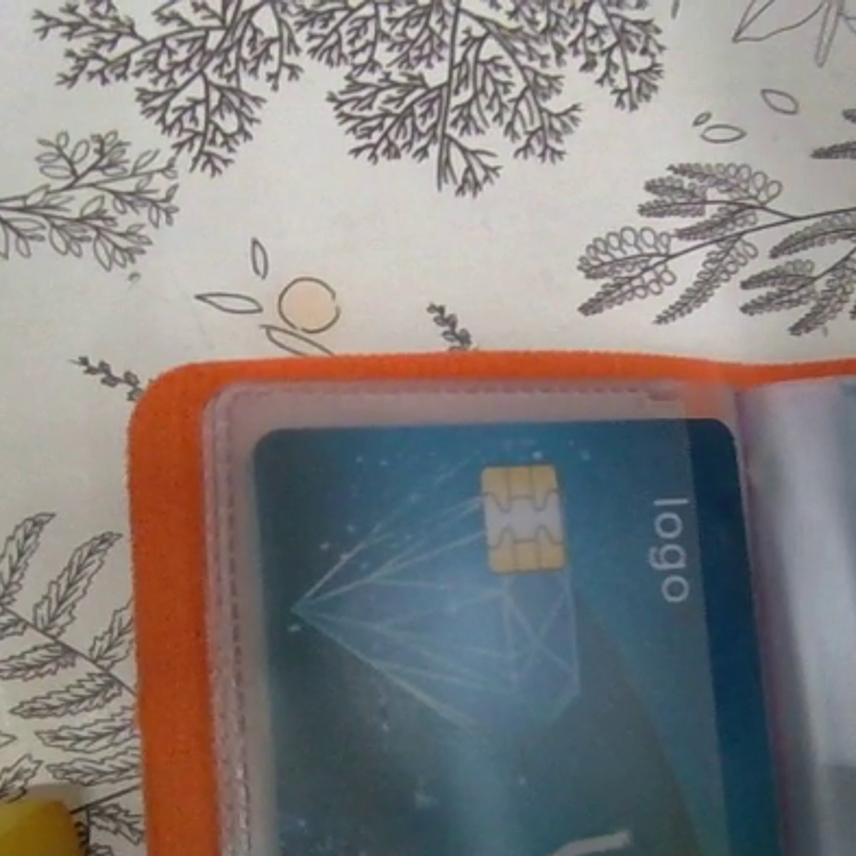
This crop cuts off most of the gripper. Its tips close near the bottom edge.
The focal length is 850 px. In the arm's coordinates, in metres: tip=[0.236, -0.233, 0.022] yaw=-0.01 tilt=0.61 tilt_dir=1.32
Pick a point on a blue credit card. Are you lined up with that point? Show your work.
Blue credit card: pixel (528, 811)
Where the gripper would land, going straight down: (468, 834)
Gap right in the picture ≈ 0.005 m
Gap up in the picture ≈ 0.003 m
Picture right, in the arm's axes = (cos(yaw), sin(yaw)) = (cos(-0.01), sin(-0.01)) = (1.000, -0.010)
Picture up, in the arm's axes = (-sin(yaw), cos(yaw)) = (0.010, 1.000)
Move = gap right × picture right + gap up × picture up = 0.005 × (1.000, -0.010) + 0.003 × (0.010, 1.000) = (0.005, 0.003) m
New position = tip + move = (0.236, -0.233) + (0.005, 0.003) = (0.241, -0.230) m
Distance to move = √(0.005² + 0.003²) = 0.006 m
Lined up (within 0.02 m)? 0.006 < 0.02, so yes
